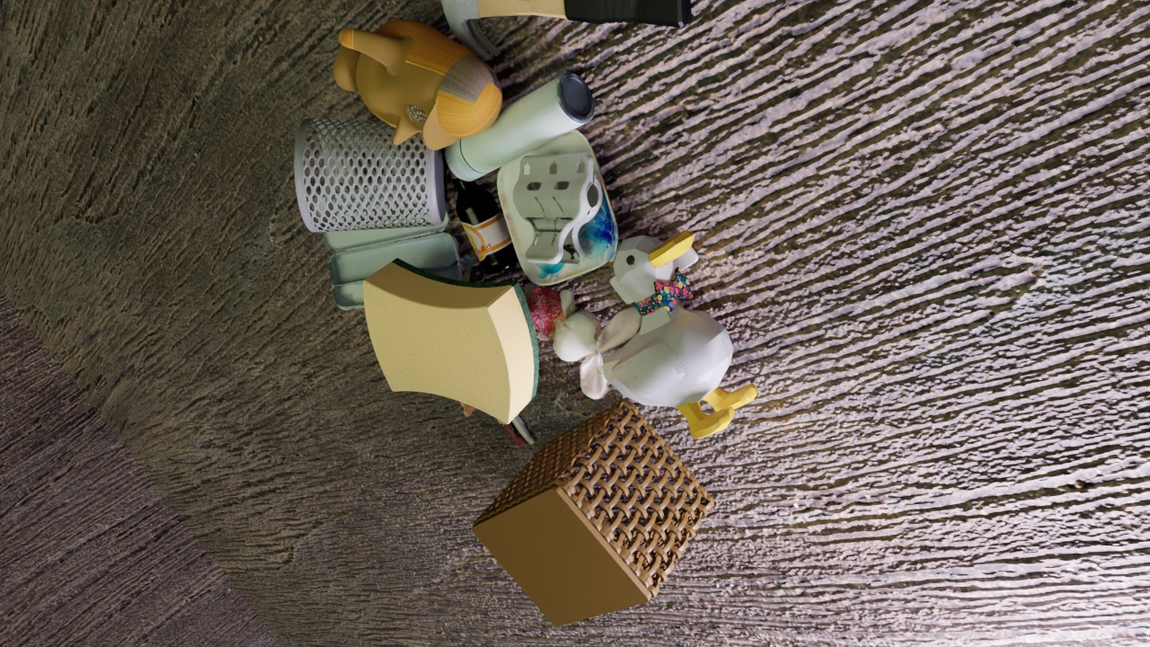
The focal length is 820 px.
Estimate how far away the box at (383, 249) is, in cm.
127.1
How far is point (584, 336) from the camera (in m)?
1.164
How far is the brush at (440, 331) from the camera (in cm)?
119.3
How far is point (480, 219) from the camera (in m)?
1.167
